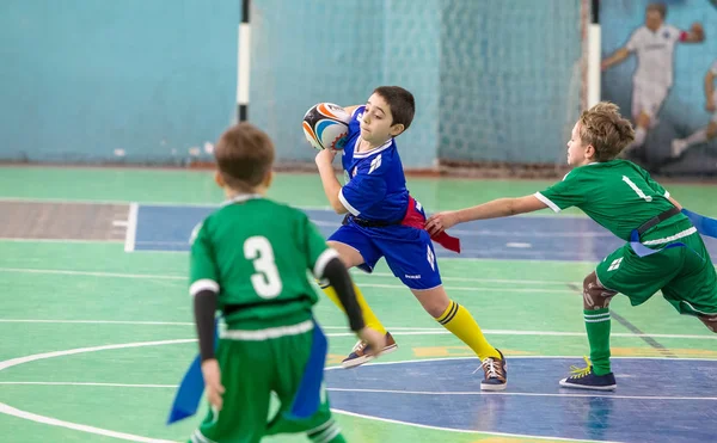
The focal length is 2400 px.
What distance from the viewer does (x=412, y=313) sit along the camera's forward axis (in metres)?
16.1

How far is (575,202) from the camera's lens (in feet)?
37.5

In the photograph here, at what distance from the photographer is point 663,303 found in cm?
1754

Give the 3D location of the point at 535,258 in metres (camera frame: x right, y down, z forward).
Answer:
(1.58, 0.33, 21.38)

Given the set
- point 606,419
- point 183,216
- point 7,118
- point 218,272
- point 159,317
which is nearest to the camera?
point 218,272

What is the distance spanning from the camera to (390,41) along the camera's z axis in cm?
3624

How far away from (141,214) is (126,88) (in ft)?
36.4

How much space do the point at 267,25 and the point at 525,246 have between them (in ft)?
46.6

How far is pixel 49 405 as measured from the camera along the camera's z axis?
10.9 m

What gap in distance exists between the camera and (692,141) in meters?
37.1

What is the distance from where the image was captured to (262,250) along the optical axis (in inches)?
292

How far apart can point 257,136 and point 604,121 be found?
4.19 meters

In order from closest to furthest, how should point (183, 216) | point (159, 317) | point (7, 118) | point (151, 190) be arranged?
1. point (159, 317)
2. point (183, 216)
3. point (151, 190)
4. point (7, 118)

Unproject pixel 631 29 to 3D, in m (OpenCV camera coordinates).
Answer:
(4.22, -2.97, 37.04)

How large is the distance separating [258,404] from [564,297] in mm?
10284

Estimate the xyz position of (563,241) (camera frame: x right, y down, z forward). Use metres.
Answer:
(2.02, 0.20, 23.64)

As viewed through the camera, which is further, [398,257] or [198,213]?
[198,213]

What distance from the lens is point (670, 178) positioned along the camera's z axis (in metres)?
37.0

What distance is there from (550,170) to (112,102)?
6.80 metres

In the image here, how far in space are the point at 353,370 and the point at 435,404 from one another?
1397 mm

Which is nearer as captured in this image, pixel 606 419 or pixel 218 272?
pixel 218 272

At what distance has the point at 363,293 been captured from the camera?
1757 cm

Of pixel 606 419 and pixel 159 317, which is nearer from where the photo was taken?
pixel 606 419
